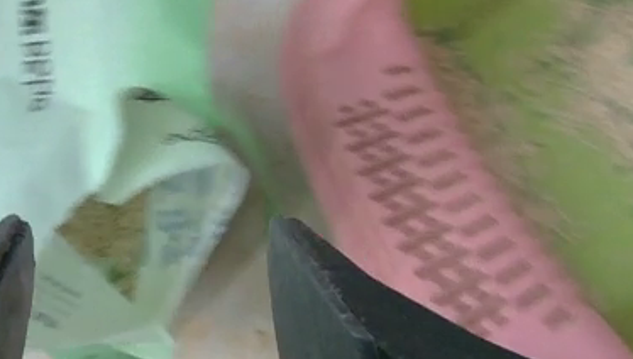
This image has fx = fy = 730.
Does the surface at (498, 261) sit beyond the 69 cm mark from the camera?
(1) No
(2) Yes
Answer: (1) No
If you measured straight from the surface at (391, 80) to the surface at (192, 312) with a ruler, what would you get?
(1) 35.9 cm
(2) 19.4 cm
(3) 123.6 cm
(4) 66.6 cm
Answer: (2) 19.4 cm
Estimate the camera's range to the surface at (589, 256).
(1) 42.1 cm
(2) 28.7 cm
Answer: (1) 42.1 cm
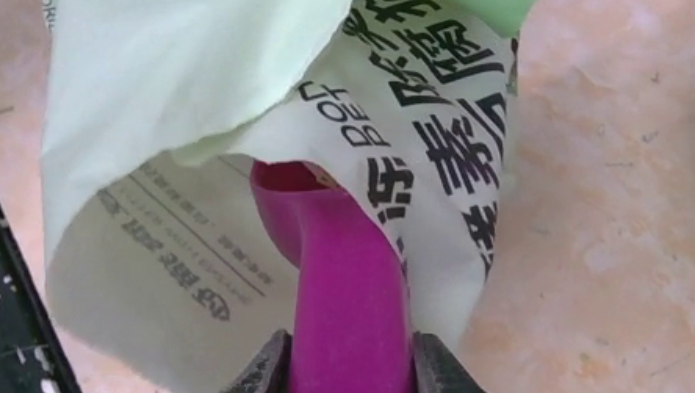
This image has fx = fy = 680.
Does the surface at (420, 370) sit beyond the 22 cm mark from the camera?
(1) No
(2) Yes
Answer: (1) No
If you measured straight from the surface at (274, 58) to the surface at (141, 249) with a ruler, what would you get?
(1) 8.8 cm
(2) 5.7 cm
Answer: (2) 5.7 cm
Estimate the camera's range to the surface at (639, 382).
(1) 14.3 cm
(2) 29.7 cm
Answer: (2) 29.7 cm
